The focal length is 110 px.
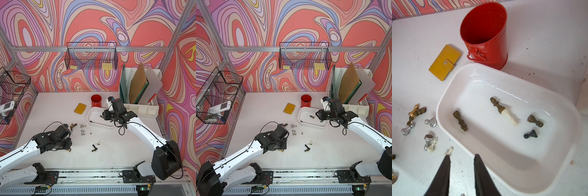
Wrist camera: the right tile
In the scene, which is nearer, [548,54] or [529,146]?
[529,146]

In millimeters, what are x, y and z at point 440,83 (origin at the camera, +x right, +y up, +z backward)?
(-166, 44, -340)

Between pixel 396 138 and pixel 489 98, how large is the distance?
33.9 cm

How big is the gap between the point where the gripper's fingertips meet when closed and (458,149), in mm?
209

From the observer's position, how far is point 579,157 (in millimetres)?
247

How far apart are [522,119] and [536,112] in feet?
0.10

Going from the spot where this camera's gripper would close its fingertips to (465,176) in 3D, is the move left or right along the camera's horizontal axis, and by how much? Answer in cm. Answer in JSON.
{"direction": "left", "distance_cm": 3.8}

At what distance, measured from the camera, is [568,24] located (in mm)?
322

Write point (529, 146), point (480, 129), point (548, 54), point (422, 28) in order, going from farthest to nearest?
point (422, 28)
point (548, 54)
point (480, 129)
point (529, 146)

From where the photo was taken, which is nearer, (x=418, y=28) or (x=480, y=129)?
(x=480, y=129)

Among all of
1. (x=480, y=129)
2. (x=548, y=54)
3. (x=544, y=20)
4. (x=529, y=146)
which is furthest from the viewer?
(x=544, y=20)

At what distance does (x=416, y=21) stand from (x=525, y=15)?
475 mm

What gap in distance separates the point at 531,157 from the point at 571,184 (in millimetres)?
68

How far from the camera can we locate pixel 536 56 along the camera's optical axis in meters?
0.31

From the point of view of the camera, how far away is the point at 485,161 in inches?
8.34

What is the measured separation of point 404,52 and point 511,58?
456 mm

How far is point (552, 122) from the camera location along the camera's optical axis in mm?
263

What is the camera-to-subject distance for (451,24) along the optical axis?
40.3 cm

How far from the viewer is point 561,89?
0.28 metres

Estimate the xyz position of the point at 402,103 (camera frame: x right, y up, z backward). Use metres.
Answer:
(-0.327, -0.020, -0.346)

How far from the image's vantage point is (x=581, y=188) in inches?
9.26

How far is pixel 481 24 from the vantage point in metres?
0.27

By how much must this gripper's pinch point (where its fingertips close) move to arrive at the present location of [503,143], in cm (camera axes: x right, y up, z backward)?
(5.0, -4.7, -17.4)

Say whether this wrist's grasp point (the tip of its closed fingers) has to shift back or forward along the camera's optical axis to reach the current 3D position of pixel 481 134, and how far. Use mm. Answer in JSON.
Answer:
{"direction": "forward", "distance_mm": 186}

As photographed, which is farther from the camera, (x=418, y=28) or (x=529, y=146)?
(x=418, y=28)

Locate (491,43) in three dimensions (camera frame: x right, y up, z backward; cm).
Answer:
(0.1, 9.8, -22.0)

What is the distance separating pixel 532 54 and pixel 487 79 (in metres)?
0.13
